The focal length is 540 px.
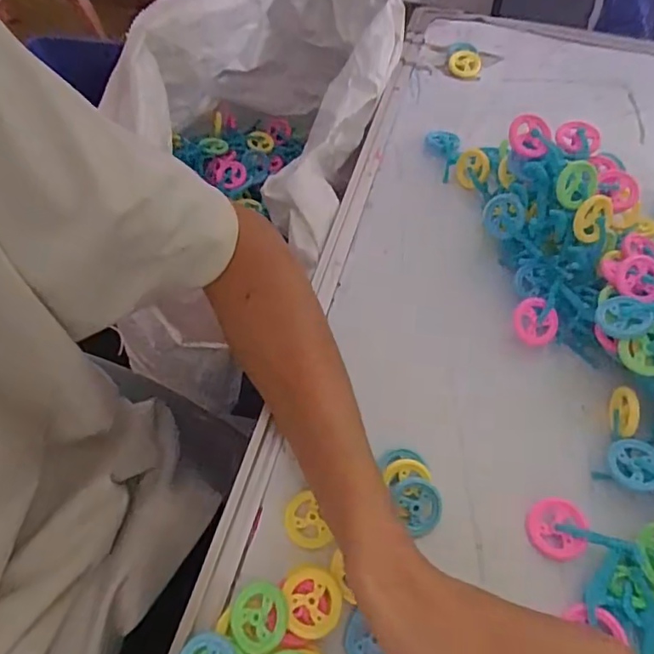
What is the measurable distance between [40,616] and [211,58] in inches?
16.06

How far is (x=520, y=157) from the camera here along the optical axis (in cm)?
35.2

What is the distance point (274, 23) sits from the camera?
544 mm

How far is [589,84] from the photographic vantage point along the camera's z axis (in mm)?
507

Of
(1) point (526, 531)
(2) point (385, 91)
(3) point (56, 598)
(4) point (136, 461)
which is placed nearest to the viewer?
(1) point (526, 531)

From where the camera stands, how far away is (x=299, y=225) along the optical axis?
16.07 inches

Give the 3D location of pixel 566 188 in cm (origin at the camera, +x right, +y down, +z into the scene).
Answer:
(15.1, -8.8, 33.1)

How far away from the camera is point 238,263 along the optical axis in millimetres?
313

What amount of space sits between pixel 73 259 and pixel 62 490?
17.9 cm

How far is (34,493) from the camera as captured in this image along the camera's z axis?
1.172 ft

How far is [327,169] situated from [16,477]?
31.3 cm

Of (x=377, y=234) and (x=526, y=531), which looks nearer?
(x=526, y=531)

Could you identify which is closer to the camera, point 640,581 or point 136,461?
point 640,581

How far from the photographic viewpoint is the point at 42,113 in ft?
0.754

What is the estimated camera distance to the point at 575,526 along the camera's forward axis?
0.285 metres

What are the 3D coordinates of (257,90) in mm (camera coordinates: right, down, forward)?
(-80, -274, 610)

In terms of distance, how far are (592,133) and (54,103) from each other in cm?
33.0

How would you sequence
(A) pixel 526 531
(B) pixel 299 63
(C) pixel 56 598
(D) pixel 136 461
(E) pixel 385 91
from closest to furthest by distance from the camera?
(A) pixel 526 531, (C) pixel 56 598, (D) pixel 136 461, (E) pixel 385 91, (B) pixel 299 63

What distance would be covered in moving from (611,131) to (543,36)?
0.152 m

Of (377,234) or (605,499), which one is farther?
(377,234)

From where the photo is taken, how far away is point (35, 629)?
0.333 metres

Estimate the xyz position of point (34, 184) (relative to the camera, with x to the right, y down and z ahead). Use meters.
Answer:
(-0.126, -0.062, 0.232)

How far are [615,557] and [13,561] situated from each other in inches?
13.69
